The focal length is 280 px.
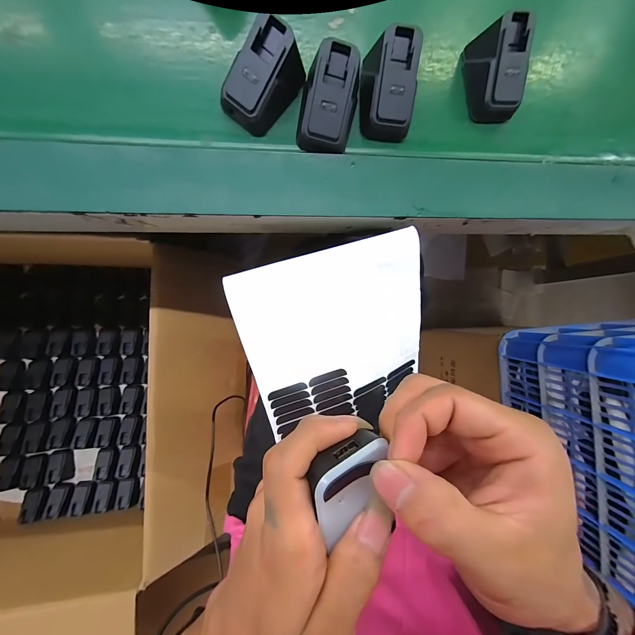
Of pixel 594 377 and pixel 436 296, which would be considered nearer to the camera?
pixel 594 377

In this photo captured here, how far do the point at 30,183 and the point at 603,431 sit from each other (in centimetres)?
80.6

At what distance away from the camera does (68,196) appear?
1.086 feet

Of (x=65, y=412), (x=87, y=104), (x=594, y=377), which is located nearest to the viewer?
(x=594, y=377)

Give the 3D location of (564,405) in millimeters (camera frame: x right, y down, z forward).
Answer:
(428, 152, 491)

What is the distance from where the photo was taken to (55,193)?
12.56 inches

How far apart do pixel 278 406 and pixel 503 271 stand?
43.04 inches

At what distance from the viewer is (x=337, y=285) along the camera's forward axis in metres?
0.253

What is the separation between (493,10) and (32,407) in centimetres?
192.5

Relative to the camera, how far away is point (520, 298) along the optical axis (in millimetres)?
1046

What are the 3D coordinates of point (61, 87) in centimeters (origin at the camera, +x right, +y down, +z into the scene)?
(-116.0, -104.4, 128.6)

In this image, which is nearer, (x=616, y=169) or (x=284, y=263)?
(x=284, y=263)

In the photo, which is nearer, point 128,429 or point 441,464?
point 441,464

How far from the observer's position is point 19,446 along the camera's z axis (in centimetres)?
60.8

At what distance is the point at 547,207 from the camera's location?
10.46 inches

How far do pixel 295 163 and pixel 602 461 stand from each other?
605 millimetres

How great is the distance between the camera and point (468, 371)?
30.56 inches

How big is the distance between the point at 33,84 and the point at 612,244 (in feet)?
8.024

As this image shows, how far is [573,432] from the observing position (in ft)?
1.584

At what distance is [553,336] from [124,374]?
0.895 meters

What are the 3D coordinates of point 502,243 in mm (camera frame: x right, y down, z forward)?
(691, -277, 1062)

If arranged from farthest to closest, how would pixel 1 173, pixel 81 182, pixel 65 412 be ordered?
pixel 65 412
pixel 81 182
pixel 1 173

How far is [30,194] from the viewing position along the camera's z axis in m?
0.301
